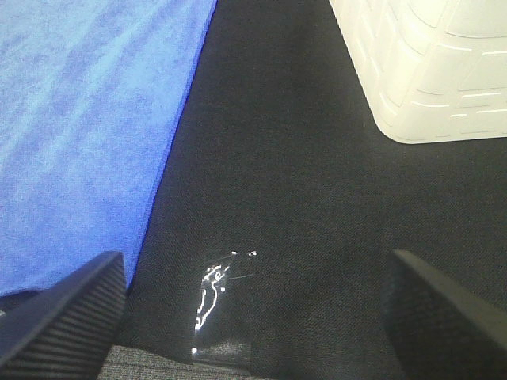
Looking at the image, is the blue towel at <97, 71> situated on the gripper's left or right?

left

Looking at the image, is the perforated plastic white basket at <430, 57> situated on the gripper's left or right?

right

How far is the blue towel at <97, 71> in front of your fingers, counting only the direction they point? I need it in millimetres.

approx. 406 mm

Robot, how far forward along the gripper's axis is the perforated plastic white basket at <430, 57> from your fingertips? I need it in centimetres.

approx. 24.2 cm

